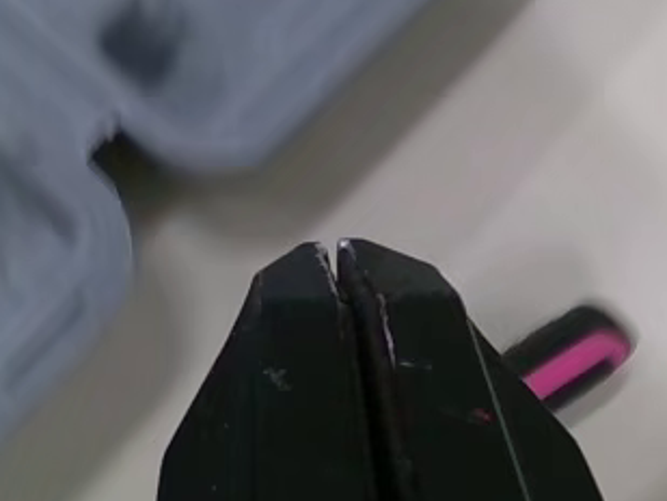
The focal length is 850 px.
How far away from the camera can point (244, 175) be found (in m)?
0.136

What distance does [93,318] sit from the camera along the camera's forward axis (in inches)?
4.86

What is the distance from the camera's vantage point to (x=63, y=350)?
0.399ft

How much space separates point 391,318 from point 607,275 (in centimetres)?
8.7

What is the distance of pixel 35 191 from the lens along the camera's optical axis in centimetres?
12.6

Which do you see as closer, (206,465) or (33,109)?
(206,465)

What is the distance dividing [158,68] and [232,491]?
91 mm

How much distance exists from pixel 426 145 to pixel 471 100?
0.52 inches

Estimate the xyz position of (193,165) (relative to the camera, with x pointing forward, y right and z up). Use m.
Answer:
(0.129, -0.022, 0.013)

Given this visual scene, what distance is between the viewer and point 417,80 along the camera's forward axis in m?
0.151

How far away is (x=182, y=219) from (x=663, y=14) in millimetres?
106

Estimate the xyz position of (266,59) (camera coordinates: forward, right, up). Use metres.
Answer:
(0.142, -0.011, 0.033)

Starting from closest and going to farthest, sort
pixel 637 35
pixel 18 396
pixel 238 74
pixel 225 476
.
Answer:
pixel 225 476 < pixel 18 396 < pixel 238 74 < pixel 637 35

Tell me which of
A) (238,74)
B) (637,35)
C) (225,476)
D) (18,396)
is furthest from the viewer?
(637,35)

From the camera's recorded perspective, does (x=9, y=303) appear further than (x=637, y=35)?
No

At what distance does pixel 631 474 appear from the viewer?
14.0cm

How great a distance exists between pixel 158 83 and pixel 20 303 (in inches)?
1.63

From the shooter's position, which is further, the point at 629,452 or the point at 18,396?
the point at 629,452

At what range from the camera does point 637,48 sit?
0.544ft

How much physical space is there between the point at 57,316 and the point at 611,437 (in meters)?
0.090

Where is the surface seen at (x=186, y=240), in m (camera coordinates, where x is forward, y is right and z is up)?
(0.131, -0.023, 0.001)

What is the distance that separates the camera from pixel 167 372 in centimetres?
12.6

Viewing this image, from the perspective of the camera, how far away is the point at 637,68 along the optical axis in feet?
0.540
